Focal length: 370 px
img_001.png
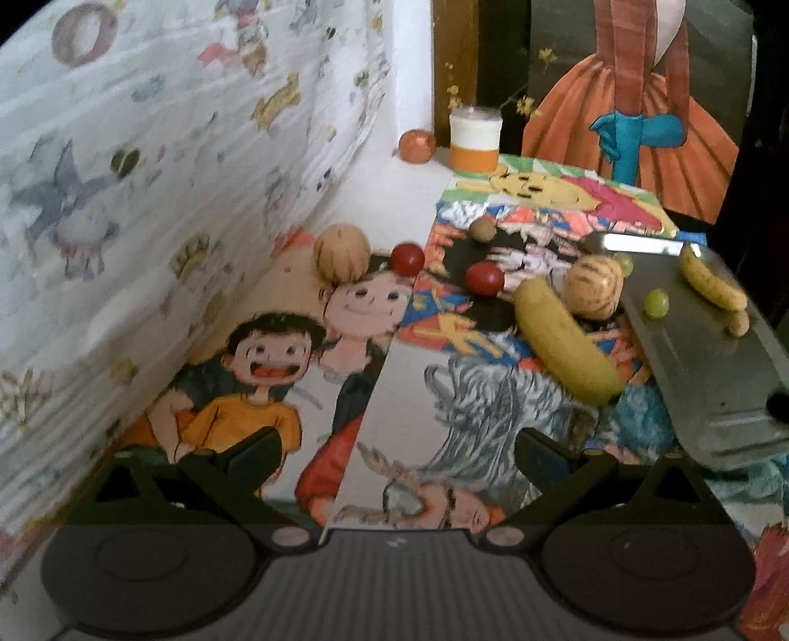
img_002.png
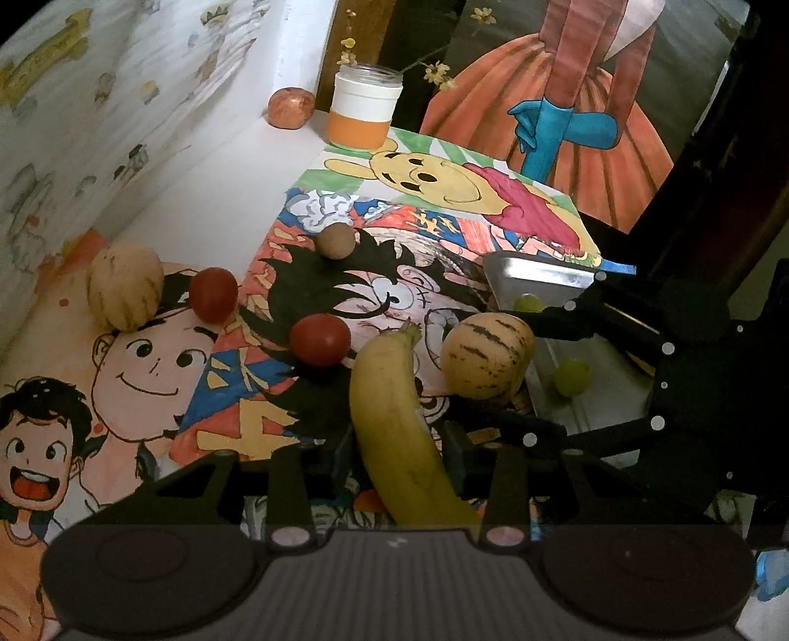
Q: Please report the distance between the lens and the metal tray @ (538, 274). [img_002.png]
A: 318 mm
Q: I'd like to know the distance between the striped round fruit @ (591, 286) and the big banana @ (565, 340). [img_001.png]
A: 62 mm
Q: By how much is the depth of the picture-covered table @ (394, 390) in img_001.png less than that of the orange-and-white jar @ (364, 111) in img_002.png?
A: 146 mm
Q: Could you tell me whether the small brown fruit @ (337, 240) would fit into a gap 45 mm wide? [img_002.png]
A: yep
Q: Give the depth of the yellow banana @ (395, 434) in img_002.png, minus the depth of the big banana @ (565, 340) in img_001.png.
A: -82 mm
